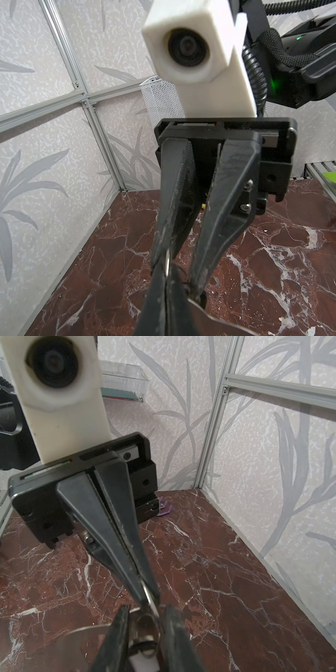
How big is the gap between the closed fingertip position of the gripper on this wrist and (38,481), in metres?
0.09

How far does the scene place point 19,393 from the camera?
0.07 metres

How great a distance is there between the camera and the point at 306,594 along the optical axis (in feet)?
1.66

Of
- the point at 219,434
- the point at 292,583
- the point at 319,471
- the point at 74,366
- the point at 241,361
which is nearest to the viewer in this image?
the point at 74,366

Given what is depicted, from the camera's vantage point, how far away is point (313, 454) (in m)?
0.48

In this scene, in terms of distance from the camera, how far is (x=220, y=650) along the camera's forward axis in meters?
0.38

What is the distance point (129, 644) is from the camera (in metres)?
0.08

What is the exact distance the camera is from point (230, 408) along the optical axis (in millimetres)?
703

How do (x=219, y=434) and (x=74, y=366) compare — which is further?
(x=219, y=434)

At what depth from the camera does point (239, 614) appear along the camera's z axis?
44.0cm

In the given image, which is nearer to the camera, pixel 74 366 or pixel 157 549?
pixel 74 366

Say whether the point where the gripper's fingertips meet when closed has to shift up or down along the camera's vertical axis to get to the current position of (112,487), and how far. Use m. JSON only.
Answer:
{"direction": "up", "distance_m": 0.060}

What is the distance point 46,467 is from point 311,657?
54.5cm

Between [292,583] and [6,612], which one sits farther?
[292,583]

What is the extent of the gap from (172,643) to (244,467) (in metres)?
0.67

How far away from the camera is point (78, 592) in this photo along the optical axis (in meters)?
0.40

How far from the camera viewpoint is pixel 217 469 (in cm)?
78.8

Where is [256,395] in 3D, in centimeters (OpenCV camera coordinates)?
(25.7, -30.1, 59.9)

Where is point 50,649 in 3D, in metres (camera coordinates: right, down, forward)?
(-0.211, 0.245, 0.313)

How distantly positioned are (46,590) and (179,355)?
0.73 m

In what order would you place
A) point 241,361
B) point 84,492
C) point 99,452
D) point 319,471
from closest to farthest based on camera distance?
point 84,492, point 99,452, point 319,471, point 241,361

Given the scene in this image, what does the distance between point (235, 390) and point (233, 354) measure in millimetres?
98

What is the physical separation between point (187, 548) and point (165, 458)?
37.9 centimetres

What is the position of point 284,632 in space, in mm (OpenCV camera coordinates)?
(240, 253, 429)

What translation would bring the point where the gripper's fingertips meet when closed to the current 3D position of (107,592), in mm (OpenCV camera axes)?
(-125, 137, 323)

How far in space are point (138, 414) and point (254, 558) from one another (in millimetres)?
573

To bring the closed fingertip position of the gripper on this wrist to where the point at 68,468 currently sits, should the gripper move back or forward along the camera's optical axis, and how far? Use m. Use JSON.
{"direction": "forward", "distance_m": 0.021}
